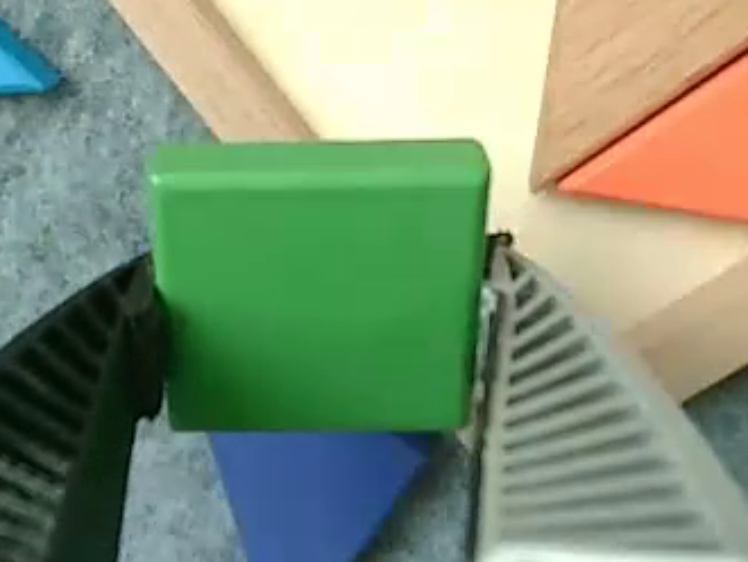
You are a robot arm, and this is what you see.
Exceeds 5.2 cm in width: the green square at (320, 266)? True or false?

false

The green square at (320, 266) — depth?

11.5 cm

